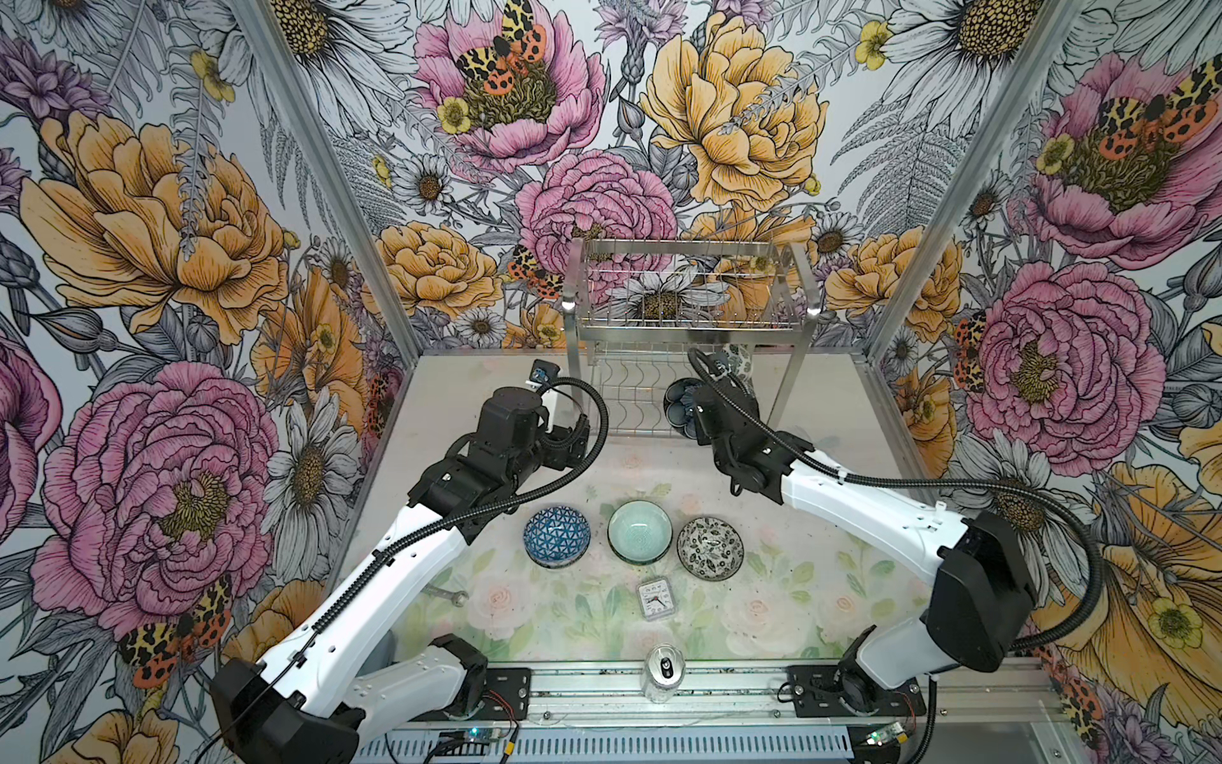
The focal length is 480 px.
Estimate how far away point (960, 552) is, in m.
0.443
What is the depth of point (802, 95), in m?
0.833
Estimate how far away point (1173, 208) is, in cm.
60.1
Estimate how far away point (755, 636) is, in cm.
81.2
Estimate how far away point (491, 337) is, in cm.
123.8
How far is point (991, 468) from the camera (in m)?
0.895
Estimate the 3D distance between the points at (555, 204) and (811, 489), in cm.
73.3
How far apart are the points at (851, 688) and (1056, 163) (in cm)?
85.3
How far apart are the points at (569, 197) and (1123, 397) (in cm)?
93.2
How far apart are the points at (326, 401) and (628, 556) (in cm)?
63.1
